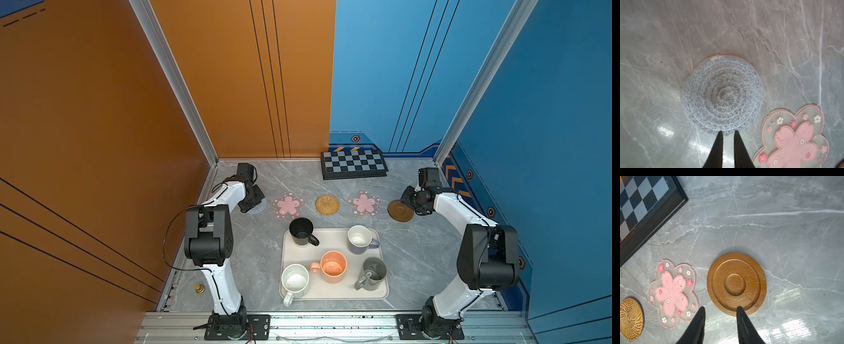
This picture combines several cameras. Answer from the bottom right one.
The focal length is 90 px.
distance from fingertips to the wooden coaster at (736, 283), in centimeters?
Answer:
Approx. 8.8 cm.
